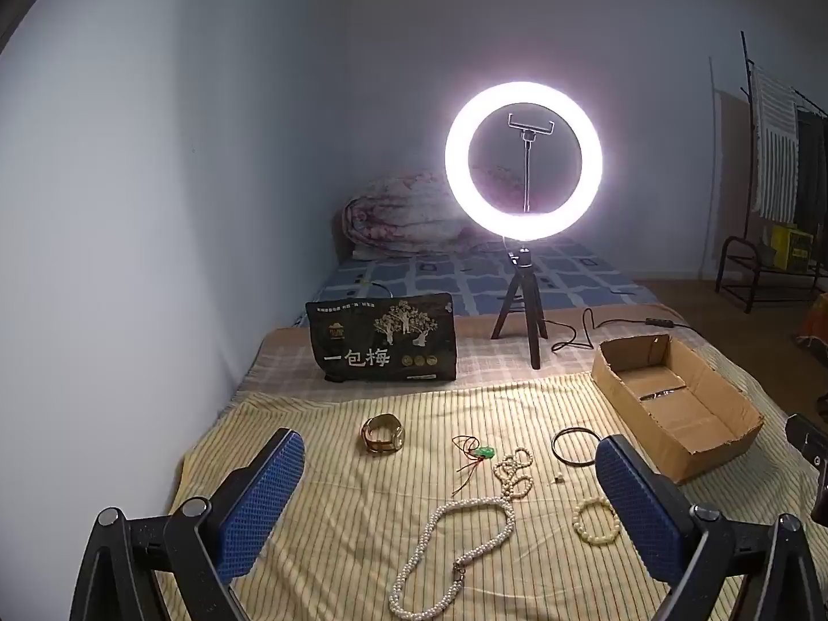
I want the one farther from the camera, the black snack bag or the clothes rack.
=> The clothes rack.
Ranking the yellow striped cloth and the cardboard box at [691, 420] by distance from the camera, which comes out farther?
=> The cardboard box.
